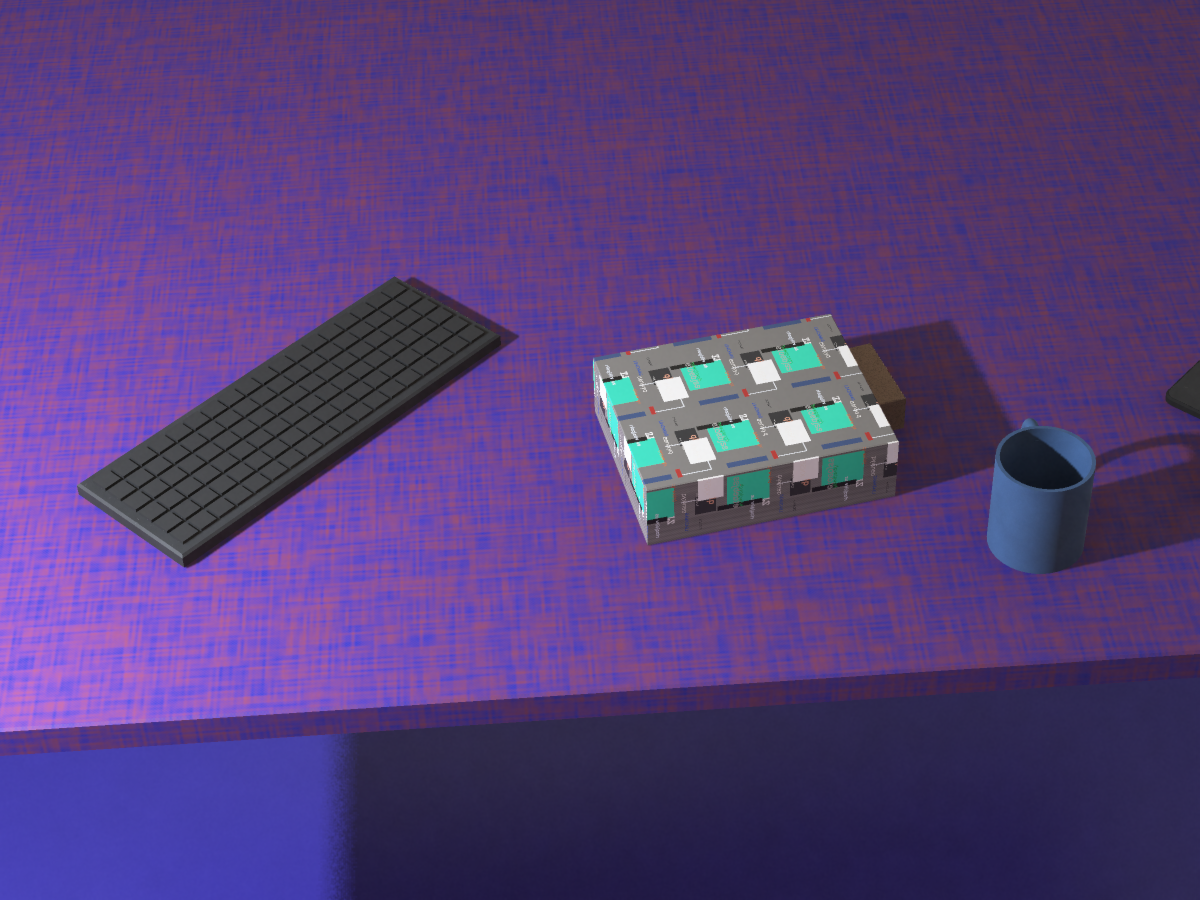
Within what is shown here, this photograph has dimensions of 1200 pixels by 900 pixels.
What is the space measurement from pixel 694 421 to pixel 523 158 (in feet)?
1.576

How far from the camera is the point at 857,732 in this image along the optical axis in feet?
8.912

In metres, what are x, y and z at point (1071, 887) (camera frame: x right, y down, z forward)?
(0.501, 0.465, 2.546)

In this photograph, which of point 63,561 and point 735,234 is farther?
point 735,234

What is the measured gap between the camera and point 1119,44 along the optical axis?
2.393 metres

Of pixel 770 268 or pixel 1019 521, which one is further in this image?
pixel 770 268

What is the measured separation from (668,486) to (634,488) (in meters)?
0.052

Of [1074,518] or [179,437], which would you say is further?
[179,437]

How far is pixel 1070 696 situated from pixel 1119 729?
0.230 feet

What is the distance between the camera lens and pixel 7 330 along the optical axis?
2.101 m

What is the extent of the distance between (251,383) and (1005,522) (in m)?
0.639

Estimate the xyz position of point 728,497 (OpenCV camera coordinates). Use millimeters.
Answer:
(100, 37, 1863)

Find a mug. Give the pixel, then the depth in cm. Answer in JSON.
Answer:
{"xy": [1037, 514], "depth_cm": 180.1}

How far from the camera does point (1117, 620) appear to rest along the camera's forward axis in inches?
70.94

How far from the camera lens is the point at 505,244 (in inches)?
85.59

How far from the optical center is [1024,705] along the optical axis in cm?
274.0

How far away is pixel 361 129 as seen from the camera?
2.319 metres

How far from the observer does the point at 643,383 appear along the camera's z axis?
1.931m
